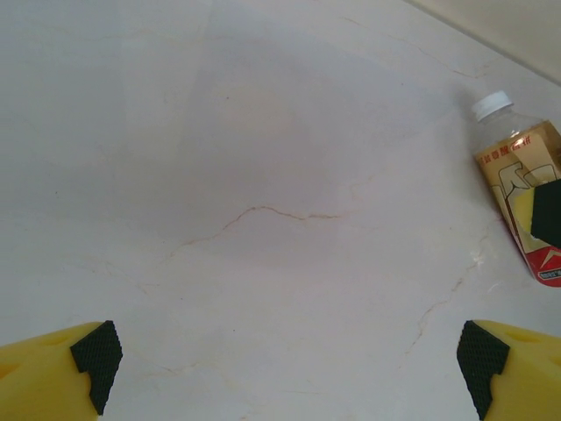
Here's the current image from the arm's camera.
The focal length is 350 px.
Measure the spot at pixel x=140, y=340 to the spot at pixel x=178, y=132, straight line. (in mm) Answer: It comes to 134 millimetres.
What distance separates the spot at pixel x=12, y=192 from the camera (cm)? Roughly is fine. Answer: Roughly 19 centimetres from the viewpoint.
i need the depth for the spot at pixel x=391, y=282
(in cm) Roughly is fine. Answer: Somewhere near 26 centimetres.
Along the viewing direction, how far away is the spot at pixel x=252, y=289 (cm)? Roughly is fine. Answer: Its depth is about 22 centimetres.
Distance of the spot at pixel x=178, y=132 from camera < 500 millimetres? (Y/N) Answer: Y
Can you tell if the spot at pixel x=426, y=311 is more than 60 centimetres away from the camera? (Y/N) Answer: N
